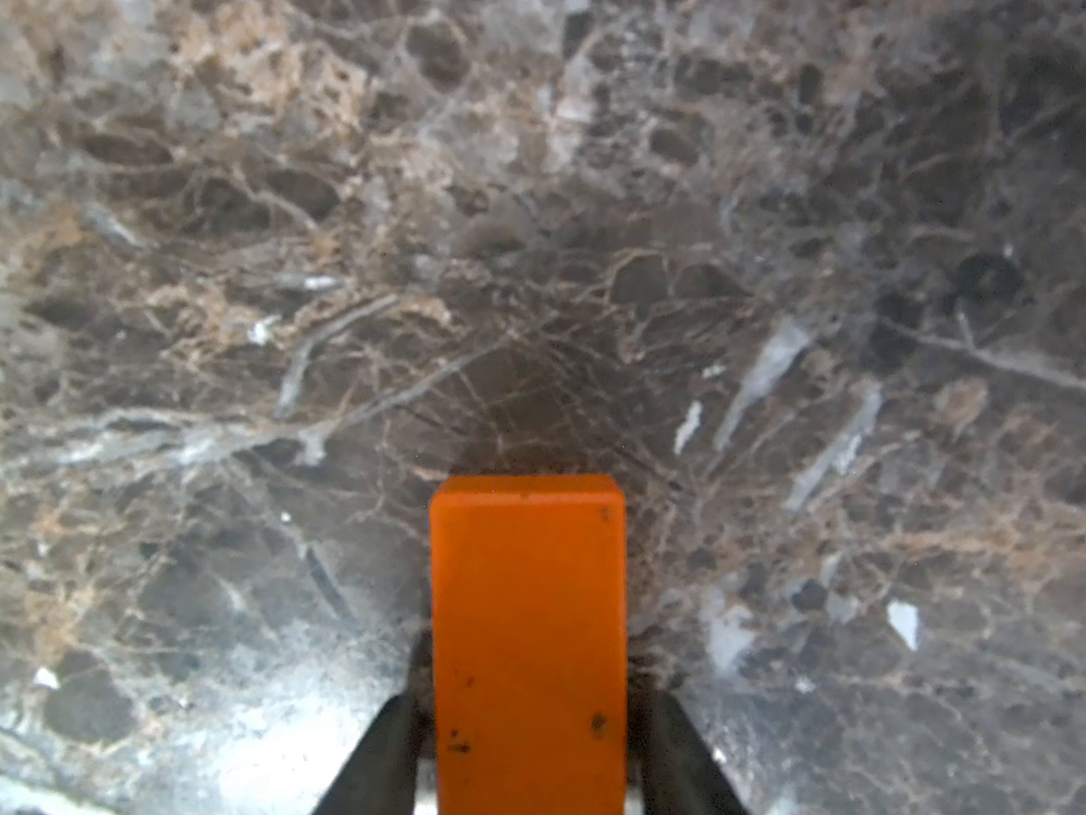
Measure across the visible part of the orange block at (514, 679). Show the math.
Real size ≈ 2.8 cm
Edge pixels: (435, 680), (625, 679)
Apparent size = sqrt((625 - 435)^2 + (680 - 679)^2) = 190 px
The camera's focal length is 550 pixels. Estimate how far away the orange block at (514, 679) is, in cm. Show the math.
Distance from the camera = focal length * real size / apparent size = 550 * 2.8 / 190 = 8.1 cm
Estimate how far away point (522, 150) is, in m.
0.088
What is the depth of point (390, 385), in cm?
9.2
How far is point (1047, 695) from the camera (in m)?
0.095
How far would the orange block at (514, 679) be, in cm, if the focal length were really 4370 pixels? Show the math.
Distance from the camera = focal length * real size / apparent size = 4370 * 2.8 / 190 = 64.4 cm
